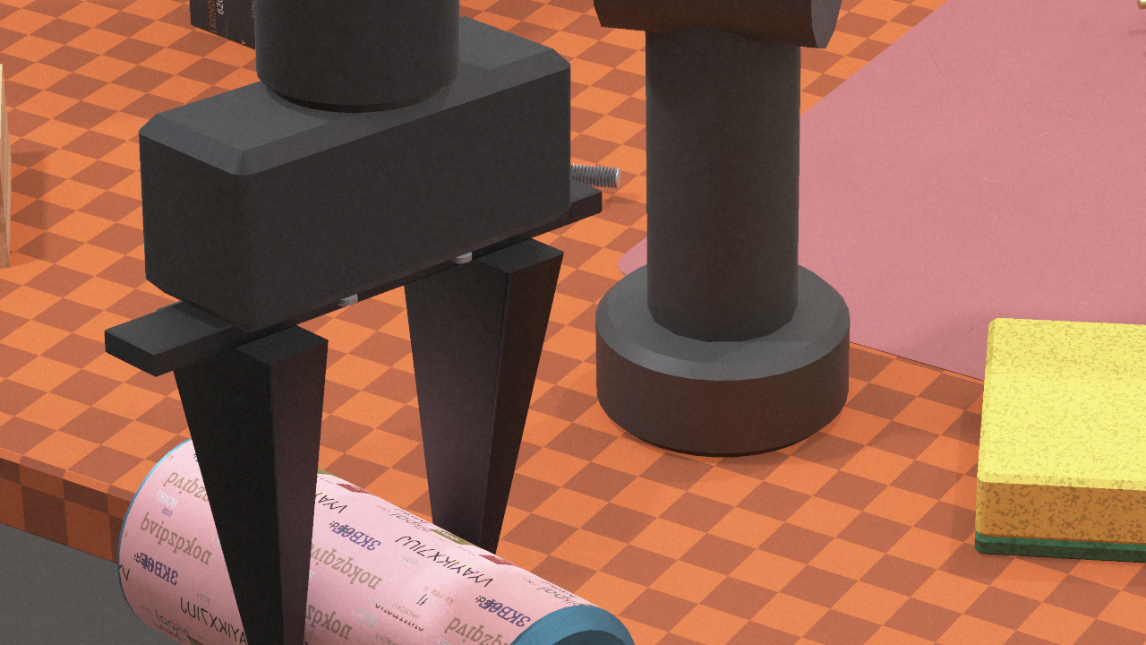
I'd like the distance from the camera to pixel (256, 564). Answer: 3.0 feet.
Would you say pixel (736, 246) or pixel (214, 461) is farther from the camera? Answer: Pixel (736, 246).
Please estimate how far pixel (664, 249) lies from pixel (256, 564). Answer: 1.3 feet.
